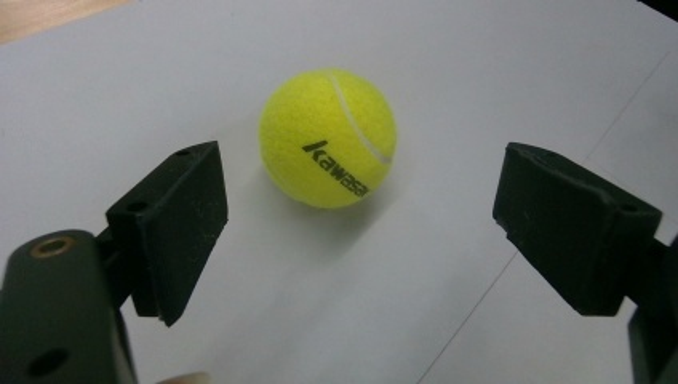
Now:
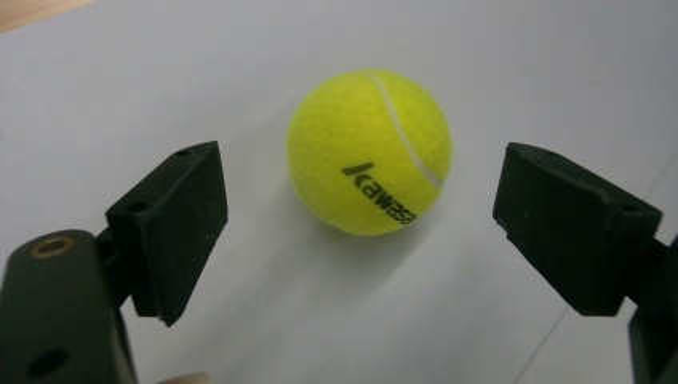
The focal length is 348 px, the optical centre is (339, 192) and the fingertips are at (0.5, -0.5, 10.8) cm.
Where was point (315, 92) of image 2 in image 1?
[281, 87]
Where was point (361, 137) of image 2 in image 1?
[317, 120]
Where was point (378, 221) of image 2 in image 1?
[335, 191]
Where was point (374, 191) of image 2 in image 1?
[329, 164]
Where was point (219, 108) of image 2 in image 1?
[203, 108]
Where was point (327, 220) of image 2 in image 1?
[293, 194]
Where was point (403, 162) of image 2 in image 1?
[351, 140]
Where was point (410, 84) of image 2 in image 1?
[358, 79]
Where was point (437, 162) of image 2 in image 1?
[381, 141]
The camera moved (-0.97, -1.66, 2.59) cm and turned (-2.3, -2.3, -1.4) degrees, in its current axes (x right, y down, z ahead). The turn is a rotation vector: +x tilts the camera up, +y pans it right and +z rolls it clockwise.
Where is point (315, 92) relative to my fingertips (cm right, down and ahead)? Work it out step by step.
Same point in image 1: (281, 87)
Lens distortion: small
With the camera's turn undone = (281, 87) rotated by (2.3, 2.3, 1.4) degrees = (297, 71)
Parallax in y = 71 - 92 = -21 px
Pixels from centre = 71 - 192 = -121 px
Depth = (focal length * move down - pixels from centre * move ahead) / parallax = (348 * (-1.66) - (-121) * 2.59) / (-21) = (-577.68 - (-313.39)) / (-21) = -264.29 / (-21) = 12.6 cm
Right of the camera = (x - centre x) * depth / focal length = (315 - 339) * 12.6 / 348 = -0.9 cm
Down from the camera = (y - centre y) * depth / focal length = (92 - 192) * 12.6 / 348 = -3.6 cm
From the fingertips = (right, down, depth) - fingertips = (-0.9, -3.6, 12.6) - (0.5, -0.5, 10.8) = (-1.4, -3.1, 1.8) cm
Between the fingers? no
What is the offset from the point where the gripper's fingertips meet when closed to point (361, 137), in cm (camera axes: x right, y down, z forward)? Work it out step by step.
Same point in image 1: (317, 120)
Lens distortion: small
With the camera's turn undone = (317, 120) rotated by (2.3, 2.3, 1.4) degrees = (333, 105)
Parallax in y = 105 - 137 = -32 px
Pixels from centre = 105 - 192 = -87 px
Depth = (focal length * move down - pixels from centre * move ahead) / parallax = (348 * (-1.66) - (-87) * 2.59) / (-32) = (-577.68 - (-225.33)) / (-32) = -352.35 / (-32) = 11.0 cm
Right of the camera = (x - centre x) * depth / focal length = (361 - 339) * 11.0 / 348 = 0.7 cm
Down from the camera = (y - centre y) * depth / focal length = (137 - 192) * 11.0 / 348 = -1.7 cm
From the fingertips = (right, down, depth) - fingertips = (0.7, -1.7, 11.0) - (0.5, -0.5, 10.8) = (0.2, -1.2, 0.2) cm
Between the fingers? maybe
